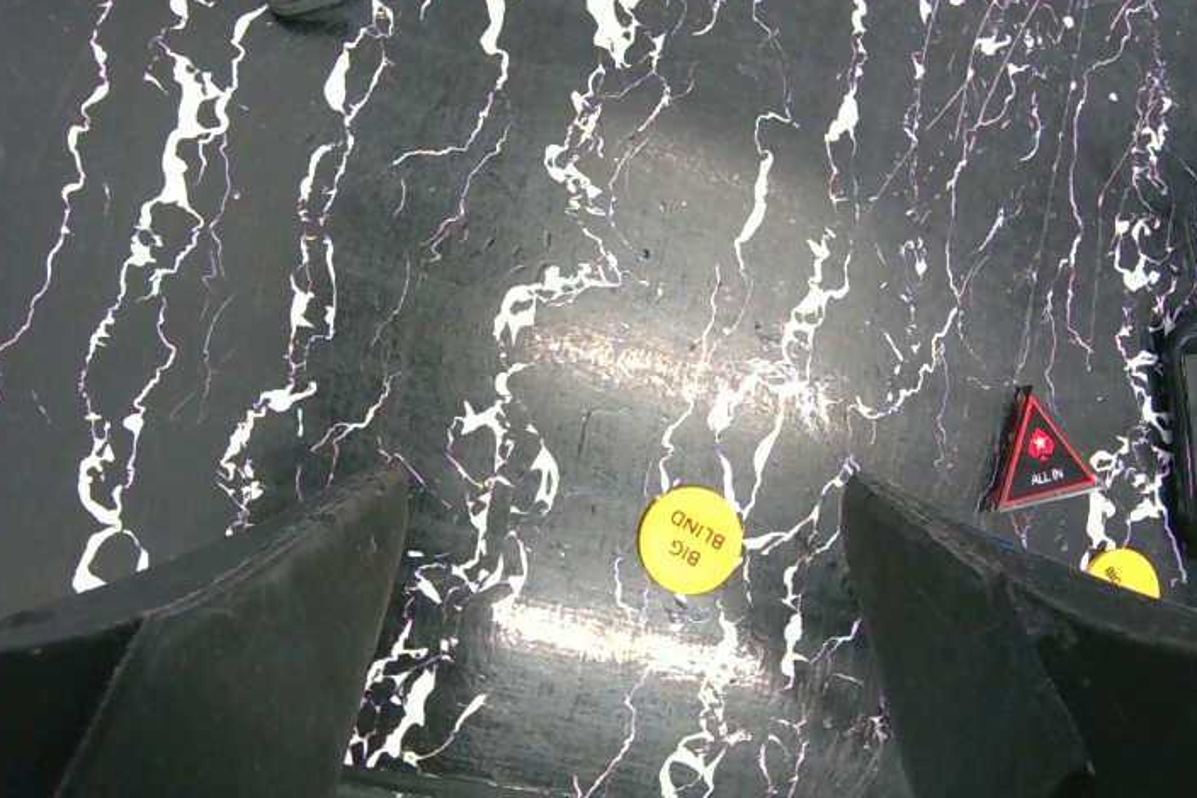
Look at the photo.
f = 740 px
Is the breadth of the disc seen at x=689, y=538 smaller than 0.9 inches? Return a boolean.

False

